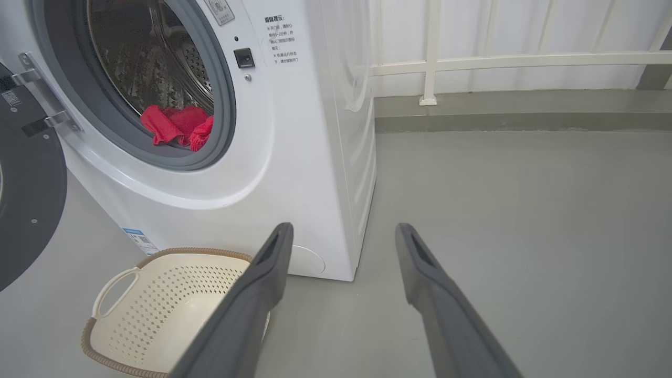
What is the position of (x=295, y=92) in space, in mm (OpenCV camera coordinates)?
(-46, -114, 296)

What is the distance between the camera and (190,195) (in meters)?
0.486

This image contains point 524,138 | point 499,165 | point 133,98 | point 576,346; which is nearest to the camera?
point 576,346

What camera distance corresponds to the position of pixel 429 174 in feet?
2.641

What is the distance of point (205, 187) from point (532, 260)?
66.4cm

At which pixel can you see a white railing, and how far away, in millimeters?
(499, 61), 928 millimeters

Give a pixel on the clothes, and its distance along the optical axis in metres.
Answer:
(175, 125), 0.481 metres

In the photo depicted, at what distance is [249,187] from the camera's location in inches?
16.58

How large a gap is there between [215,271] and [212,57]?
1.337 ft

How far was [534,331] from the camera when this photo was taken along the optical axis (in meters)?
0.417

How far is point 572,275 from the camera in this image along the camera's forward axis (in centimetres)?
48.0

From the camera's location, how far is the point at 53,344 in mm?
528

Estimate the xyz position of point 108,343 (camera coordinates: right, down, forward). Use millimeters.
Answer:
(-391, 262, 422)

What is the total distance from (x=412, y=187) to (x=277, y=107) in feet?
1.804

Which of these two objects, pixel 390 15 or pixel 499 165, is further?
pixel 390 15

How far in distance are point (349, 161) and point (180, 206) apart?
0.338 m

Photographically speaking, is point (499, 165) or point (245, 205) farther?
point (499, 165)

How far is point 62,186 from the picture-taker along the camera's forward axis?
43.1 cm

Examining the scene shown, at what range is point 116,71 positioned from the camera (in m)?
0.458
